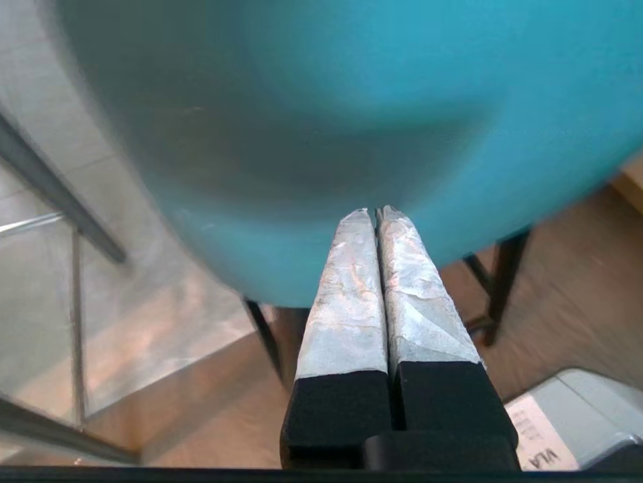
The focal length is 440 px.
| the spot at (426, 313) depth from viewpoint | 9.2cm. |
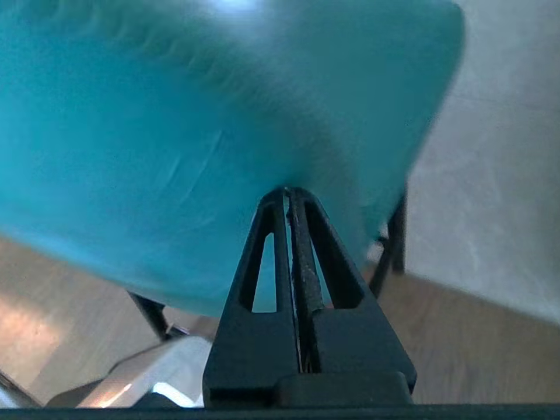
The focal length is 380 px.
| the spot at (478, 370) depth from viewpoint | 71.7cm. |
